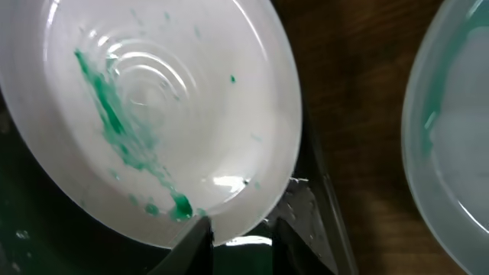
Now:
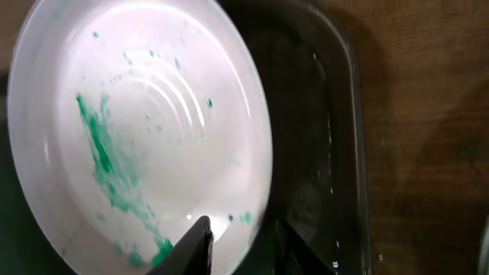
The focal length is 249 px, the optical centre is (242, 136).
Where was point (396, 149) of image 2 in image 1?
[332, 67]
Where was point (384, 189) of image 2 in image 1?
[329, 105]
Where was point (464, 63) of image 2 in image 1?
out of view
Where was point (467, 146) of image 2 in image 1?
[386, 47]
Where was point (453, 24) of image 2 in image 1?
out of view
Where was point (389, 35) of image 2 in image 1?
out of view
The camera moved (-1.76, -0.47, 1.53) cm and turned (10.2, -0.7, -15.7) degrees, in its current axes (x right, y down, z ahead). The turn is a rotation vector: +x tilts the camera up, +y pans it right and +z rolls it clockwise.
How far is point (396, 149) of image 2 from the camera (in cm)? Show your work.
Match in image 1: (332, 67)
Lens distortion: small
Corrected for the turn = (332, 67) rotated by (-10.2, 0.7, 15.7) degrees = (342, 139)
Shift in x = 342 - 396 = -54 px
Pixels from centre = 342 - 242 = 100 px
Depth = (focal length · move right - pixels from centre · move ahead) / shift = (249 · (-1.76) - 100 · 1.53) / (-54) = (-438.24 - 153) / (-54) = -591.24 / (-54) = 10.9 cm
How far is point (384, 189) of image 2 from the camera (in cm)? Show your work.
Match in image 1: (329, 105)
Lens distortion: small
Corrected for the turn = (329, 105) rotated by (-10.2, 0.7, 15.7) degrees = (332, 174)
Shift in x = 332 - 384 = -52 px
Pixels from centre = 332 - 242 = 90 px
Depth = (focal length · move right - pixels from centre · move ahead) / shift = (249 · (-1.76) - 90 · 1.53) / (-52) = (-438.24 - 137.7) / (-52) = -575.94 / (-52) = 11.1 cm
